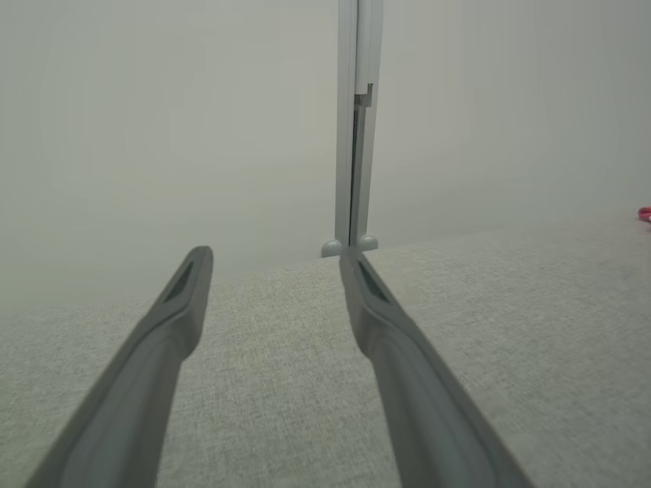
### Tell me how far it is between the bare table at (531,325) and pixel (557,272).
8.2 cm

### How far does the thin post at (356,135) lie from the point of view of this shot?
57.2 cm

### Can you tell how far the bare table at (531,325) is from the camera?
20.6 cm

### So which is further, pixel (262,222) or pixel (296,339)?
pixel (262,222)

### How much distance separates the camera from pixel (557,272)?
26.4 cm

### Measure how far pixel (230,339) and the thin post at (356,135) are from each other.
46.1 cm

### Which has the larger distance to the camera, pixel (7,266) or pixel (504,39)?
pixel (504,39)

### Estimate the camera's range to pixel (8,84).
35.8 cm

